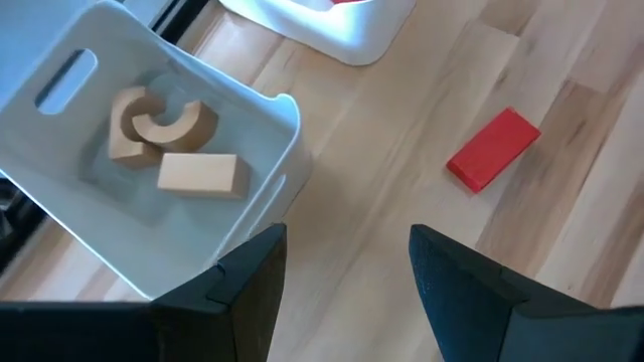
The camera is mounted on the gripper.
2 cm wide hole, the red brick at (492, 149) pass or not no
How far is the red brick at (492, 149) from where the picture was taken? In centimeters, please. 23.3 cm
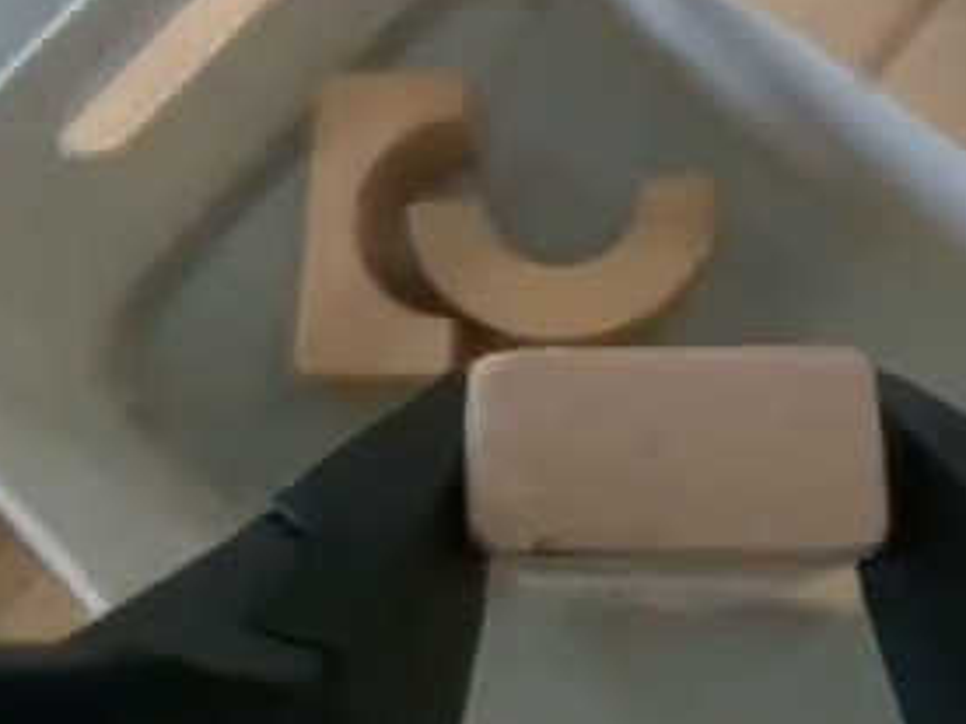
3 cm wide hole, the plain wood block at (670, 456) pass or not yes
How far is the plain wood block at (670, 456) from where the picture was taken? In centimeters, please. 8.7 cm
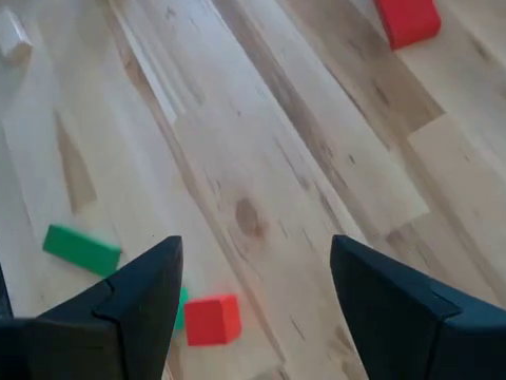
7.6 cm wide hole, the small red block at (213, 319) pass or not yes
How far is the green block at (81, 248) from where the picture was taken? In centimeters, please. 29.5 cm
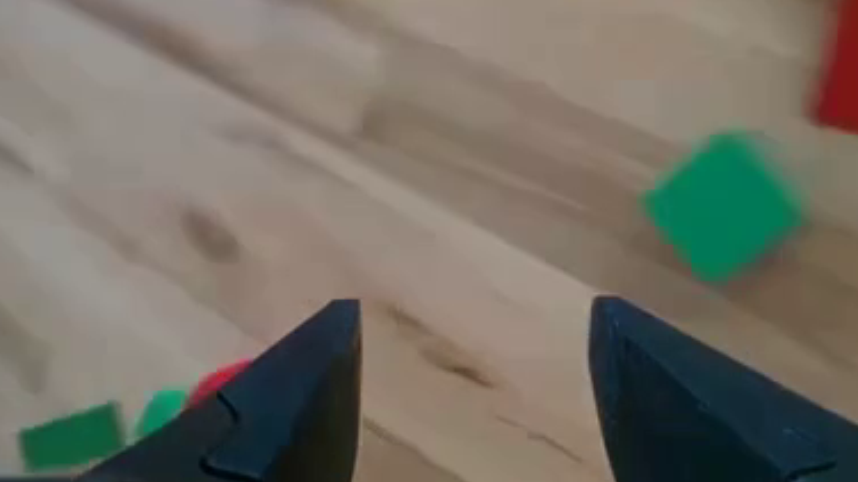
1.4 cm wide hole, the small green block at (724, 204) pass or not no
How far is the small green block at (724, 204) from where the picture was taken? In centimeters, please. 19.6 cm
